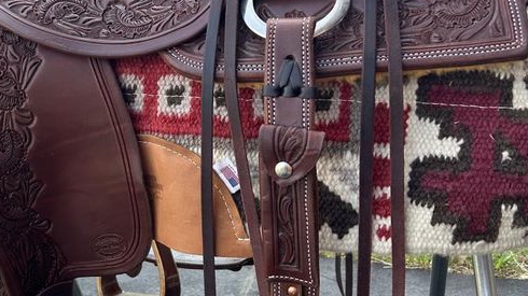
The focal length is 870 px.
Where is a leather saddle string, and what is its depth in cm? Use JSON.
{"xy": [365, 194], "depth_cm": 75.2}
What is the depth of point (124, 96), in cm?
86.6
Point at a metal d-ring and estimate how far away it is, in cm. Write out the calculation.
Pixel: (320, 23)
Opposite edges: (242, 18), (349, 5)
Span in pixels = sqrt((349 - 242)^2 + (18 - 5)^2) = 108 px
True span: about 9.7 cm
Depth = focal length * true span / span in pixels = 870 * 9.7 / 108 = 78.1 cm
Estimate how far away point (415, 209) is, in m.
0.789
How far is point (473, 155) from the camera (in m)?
0.778
